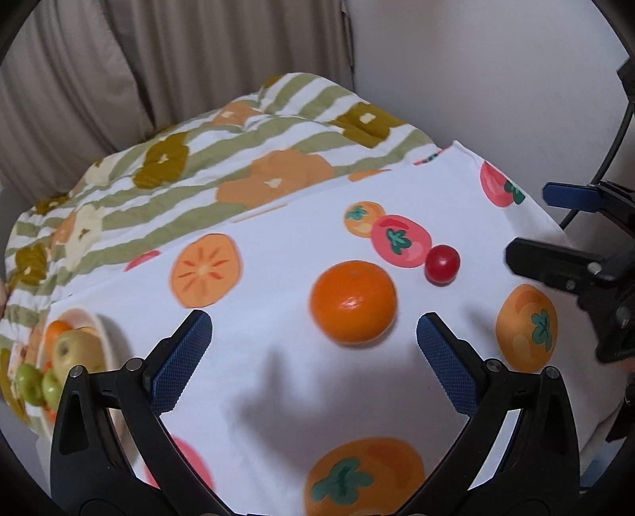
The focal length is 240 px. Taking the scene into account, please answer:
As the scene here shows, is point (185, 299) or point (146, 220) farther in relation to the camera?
point (146, 220)

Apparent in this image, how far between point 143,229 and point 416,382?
70.1cm

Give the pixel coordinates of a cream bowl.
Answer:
[101, 330]

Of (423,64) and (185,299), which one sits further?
(423,64)

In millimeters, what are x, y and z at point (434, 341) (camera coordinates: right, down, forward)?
(51, 42, 88)

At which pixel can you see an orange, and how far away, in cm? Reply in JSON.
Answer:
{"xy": [353, 302], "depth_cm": 14.5}

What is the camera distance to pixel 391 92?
90.4cm

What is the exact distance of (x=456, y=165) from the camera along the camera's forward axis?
0.895ft

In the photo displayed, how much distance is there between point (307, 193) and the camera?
294 millimetres

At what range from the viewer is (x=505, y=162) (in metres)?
0.546

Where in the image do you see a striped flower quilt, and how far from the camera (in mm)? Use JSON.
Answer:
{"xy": [199, 159], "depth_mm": 633}

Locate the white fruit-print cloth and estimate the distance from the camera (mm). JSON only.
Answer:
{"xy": [278, 357], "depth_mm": 171}

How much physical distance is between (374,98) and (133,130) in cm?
115.5

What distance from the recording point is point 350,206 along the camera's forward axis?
0.257 metres

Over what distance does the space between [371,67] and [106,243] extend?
128.1 cm

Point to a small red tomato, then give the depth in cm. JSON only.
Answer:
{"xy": [441, 264], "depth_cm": 18.0}

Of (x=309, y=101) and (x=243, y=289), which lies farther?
(x=309, y=101)

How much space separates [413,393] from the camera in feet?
0.466

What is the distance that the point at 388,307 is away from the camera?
14.7 cm

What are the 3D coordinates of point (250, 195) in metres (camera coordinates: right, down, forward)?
(-0.148, -0.110, 0.542)

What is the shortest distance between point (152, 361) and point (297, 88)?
3.196 ft

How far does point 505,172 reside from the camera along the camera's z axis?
56.3cm
